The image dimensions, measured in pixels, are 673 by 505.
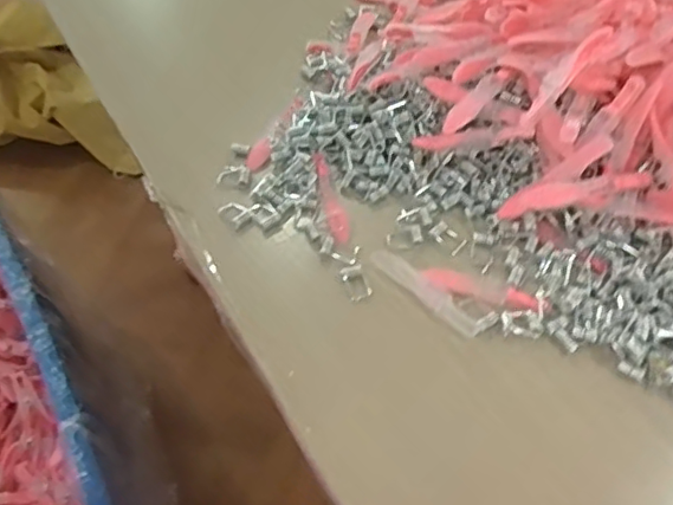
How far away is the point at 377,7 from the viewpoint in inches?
23.57

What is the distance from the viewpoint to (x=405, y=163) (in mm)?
475

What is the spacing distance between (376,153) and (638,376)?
0.223 m

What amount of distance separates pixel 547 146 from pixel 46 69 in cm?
135.7

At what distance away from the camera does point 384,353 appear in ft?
1.302

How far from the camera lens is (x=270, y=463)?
1107 millimetres

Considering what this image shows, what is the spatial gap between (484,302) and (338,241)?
102 millimetres

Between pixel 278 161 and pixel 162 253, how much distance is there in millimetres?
957

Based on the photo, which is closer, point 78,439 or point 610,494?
point 610,494

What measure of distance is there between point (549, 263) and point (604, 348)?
63 millimetres

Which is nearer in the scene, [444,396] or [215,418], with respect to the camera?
[444,396]

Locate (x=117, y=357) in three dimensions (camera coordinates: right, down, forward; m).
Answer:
(-0.397, 0.191, 1.214)

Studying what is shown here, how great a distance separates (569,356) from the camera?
1.272 feet

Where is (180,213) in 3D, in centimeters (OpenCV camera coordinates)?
(-11.2, -2.8, 47.8)

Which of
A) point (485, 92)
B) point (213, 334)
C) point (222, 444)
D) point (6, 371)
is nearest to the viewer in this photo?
point (485, 92)

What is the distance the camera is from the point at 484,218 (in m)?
0.448

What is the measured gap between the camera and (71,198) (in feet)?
4.625

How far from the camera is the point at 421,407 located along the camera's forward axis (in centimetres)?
38.4

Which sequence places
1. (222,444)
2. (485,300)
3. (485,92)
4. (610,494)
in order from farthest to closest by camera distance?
(222,444)
(485,92)
(485,300)
(610,494)

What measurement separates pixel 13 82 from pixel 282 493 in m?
1.054

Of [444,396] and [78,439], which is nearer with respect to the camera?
[444,396]

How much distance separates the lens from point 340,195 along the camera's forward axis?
47.1 cm

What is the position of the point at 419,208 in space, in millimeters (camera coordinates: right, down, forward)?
(56, -30, 458)
